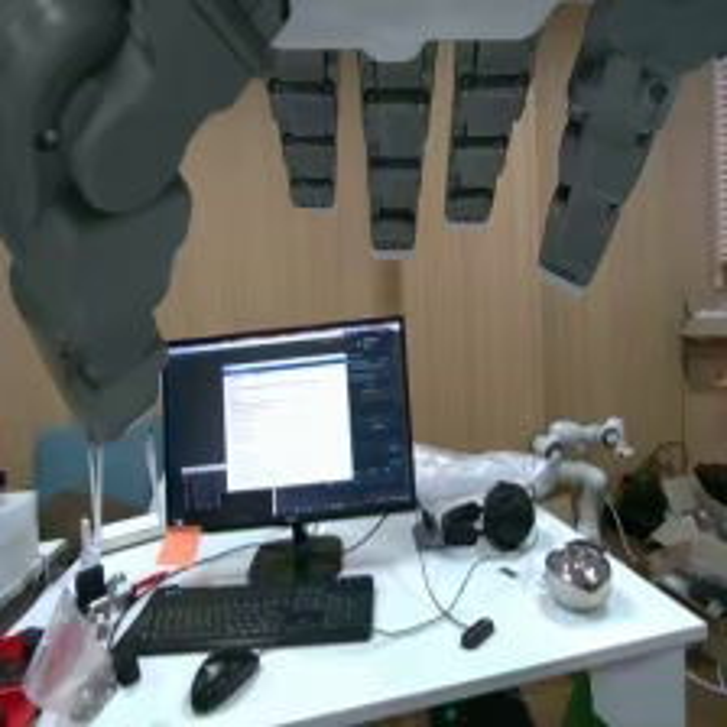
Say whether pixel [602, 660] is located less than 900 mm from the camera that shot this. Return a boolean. True
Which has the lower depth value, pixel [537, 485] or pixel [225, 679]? Pixel [225, 679].
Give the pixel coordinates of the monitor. [293, 423]
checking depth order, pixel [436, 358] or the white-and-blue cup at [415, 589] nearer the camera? No white-and-blue cup visible.
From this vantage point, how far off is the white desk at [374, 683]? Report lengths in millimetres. 647 mm.
